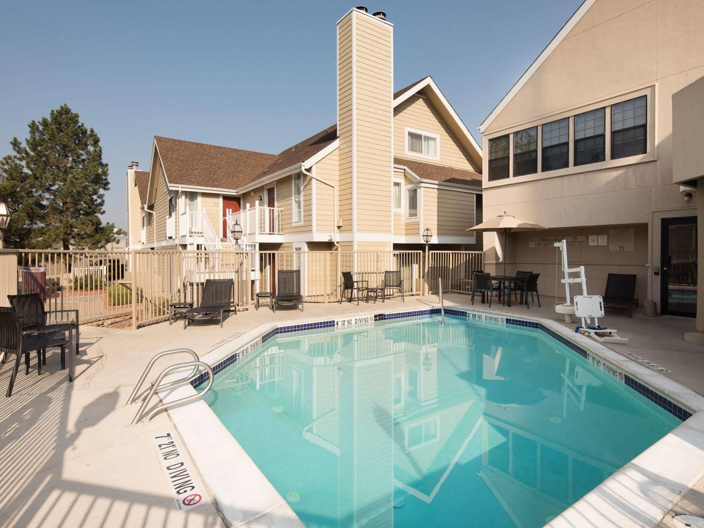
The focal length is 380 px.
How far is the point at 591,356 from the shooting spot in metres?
6.28

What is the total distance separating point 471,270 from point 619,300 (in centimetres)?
544

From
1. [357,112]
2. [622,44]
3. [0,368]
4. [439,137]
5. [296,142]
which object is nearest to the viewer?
[0,368]

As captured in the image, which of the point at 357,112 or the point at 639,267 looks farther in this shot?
the point at 357,112

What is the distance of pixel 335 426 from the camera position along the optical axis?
4500 mm

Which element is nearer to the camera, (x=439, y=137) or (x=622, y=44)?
(x=622, y=44)

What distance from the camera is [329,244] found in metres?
14.6

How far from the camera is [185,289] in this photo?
32.6ft

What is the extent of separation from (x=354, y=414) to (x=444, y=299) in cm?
849

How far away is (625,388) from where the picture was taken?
16.9 feet

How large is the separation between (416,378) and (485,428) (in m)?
1.84

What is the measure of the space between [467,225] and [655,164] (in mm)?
7939

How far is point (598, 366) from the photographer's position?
601 centimetres

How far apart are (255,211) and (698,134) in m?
12.9

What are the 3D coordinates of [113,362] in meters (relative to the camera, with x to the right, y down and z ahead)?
(-3.62, 1.50, 5.76)

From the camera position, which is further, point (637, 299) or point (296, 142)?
point (296, 142)

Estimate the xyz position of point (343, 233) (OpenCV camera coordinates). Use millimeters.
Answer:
(-302, -1166, 14131)

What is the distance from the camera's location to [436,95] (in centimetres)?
1709

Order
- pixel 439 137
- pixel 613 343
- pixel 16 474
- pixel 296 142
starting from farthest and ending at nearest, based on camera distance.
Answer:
pixel 296 142 > pixel 439 137 > pixel 613 343 > pixel 16 474

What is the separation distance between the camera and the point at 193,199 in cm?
1814

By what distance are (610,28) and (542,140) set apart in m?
3.19

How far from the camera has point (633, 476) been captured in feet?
9.05

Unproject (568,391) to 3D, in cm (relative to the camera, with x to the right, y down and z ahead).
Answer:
(319, 188, 549)
